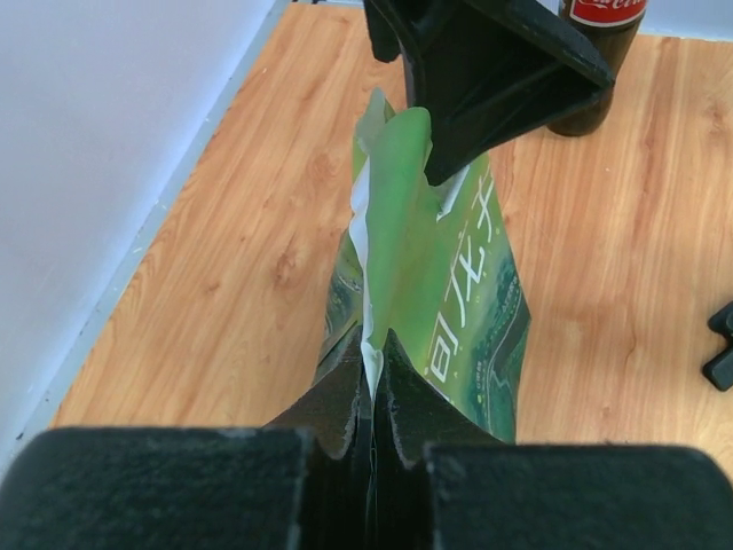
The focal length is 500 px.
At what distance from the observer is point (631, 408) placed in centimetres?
36.2

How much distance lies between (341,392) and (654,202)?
43.6 centimetres

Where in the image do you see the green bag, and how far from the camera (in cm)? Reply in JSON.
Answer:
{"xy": [446, 309], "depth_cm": 19.5}

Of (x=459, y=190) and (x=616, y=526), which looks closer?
(x=616, y=526)

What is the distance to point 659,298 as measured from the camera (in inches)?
15.52

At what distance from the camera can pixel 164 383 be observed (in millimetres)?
437

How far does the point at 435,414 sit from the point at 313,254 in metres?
0.393

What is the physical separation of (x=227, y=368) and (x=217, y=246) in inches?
4.98

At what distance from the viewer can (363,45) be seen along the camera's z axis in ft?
1.919

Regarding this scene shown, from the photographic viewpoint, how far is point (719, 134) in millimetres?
451

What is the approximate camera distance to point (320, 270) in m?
0.460

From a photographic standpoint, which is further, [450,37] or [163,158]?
[163,158]

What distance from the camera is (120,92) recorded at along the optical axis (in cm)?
47.8

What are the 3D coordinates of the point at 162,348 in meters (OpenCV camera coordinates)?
(-0.186, 0.067, 0.453)

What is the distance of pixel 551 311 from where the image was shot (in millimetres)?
406

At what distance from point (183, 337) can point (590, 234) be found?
0.376 m

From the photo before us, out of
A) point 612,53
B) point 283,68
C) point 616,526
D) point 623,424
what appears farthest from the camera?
point 283,68

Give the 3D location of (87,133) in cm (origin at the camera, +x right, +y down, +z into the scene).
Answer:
(-25.3, -12.9, 45.4)
